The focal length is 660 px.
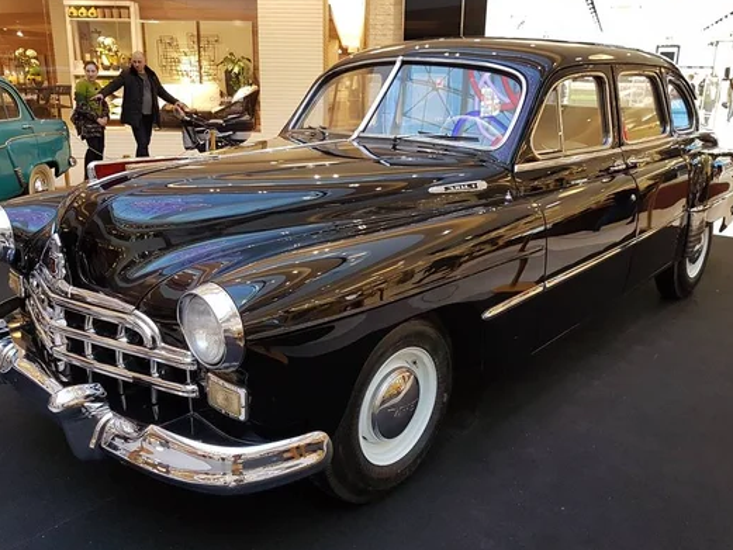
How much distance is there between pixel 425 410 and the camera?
2.62 meters

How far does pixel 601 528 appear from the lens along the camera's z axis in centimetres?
236

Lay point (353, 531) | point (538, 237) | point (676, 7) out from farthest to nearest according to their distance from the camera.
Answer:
point (676, 7)
point (538, 237)
point (353, 531)

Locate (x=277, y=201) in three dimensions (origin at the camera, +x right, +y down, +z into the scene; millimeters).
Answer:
(-336, -277, 2513)

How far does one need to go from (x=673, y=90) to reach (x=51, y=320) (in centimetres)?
393

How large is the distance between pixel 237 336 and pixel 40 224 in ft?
4.90

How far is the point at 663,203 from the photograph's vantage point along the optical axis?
153 inches

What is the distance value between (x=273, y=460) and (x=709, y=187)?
12.5 feet

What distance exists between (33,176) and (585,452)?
20.6ft

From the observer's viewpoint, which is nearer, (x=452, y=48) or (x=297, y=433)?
(x=297, y=433)

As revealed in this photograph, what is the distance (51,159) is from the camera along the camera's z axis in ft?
23.9

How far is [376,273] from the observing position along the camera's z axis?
84.4 inches

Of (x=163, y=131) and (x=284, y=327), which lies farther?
(x=163, y=131)

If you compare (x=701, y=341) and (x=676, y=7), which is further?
(x=676, y=7)

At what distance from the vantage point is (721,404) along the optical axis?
129 inches

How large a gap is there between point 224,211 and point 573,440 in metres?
1.80

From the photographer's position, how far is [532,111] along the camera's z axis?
2921 mm

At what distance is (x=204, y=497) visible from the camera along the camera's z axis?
249cm

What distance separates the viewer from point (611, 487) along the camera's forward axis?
260 centimetres

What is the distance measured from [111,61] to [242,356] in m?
11.1

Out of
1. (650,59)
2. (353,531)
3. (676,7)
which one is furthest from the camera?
(676,7)

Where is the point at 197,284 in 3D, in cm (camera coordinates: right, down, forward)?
(-51, 3, 201)

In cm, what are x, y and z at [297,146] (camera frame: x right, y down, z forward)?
(-35, -64, 333)
